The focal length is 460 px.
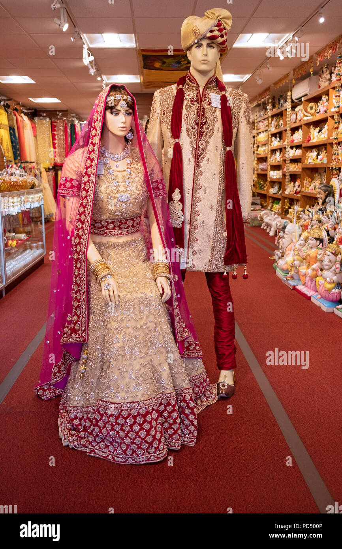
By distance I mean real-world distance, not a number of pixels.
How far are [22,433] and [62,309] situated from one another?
59 centimetres

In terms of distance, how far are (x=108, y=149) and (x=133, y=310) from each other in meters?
0.74

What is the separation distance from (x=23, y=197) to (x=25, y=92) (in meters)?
5.54

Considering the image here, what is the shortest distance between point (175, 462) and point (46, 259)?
5.04 meters

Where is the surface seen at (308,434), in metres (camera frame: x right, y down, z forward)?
(0.62, 0.72, 2.03)

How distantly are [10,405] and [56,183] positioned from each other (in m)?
10.8

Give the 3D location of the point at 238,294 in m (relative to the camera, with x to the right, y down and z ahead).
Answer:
(0.66, 0.19, 4.41)

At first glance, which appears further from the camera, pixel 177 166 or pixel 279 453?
pixel 177 166

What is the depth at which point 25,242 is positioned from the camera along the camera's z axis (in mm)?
5438

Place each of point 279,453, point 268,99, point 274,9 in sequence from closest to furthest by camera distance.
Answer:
point 279,453 < point 274,9 < point 268,99

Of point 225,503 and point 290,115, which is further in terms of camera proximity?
point 290,115

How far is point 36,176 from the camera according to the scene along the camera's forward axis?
884 cm

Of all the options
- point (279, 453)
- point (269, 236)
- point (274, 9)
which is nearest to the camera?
point (279, 453)

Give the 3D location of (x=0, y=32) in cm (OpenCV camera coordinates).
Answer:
(-209, -296, 556)

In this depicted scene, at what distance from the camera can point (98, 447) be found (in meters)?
1.90

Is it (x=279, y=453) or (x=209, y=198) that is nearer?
(x=279, y=453)

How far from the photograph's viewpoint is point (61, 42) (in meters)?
6.00

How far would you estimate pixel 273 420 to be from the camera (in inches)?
84.9

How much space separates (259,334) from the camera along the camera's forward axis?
331 centimetres

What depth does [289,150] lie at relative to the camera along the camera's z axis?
875 cm

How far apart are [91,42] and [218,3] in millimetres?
2118

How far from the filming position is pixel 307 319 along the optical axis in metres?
3.62

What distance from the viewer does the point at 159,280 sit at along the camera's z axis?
200 centimetres
